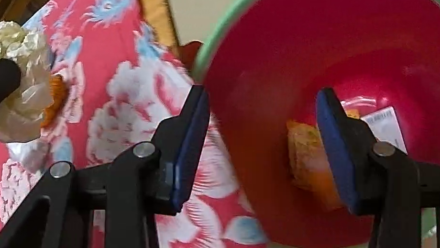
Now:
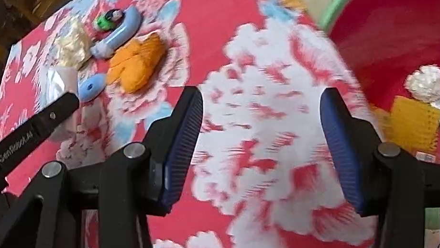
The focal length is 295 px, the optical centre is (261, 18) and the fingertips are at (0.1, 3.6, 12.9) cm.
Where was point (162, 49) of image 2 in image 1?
[64, 87]
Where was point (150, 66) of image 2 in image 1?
[55, 104]
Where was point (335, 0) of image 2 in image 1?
[216, 25]
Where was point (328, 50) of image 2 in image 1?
[185, 86]
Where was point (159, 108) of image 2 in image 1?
[62, 143]
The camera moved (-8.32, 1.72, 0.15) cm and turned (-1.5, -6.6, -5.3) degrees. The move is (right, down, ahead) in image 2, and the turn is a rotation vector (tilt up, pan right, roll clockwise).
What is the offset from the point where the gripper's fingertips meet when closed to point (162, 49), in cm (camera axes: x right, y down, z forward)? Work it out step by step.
Same point in image 1: (64, 87)
Lens distortion: too large to triangulate
Estimated depth ~ 26.7 cm
Right of the camera ~ -9.3 cm
Down from the camera ~ 2.9 cm
From the fingertips = (right, down, depth) - fingertips = (-9.3, 2.9, 26.7) - (0.1, 3.6, 12.9) = (-9.4, -0.7, 13.8) cm
Between the fingers? no
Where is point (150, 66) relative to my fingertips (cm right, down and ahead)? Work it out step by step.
Same point in image 1: (55, 104)
Lens distortion: too large to triangulate
Estimated depth ~ 25.1 cm
Right of the camera ~ -10.0 cm
Down from the camera ~ 4.3 cm
From the fingertips = (right, down, depth) - fingertips = (-10.0, 4.3, 25.1) - (0.1, 3.6, 12.9) = (-10.1, 0.7, 12.2) cm
Between the fingers? no
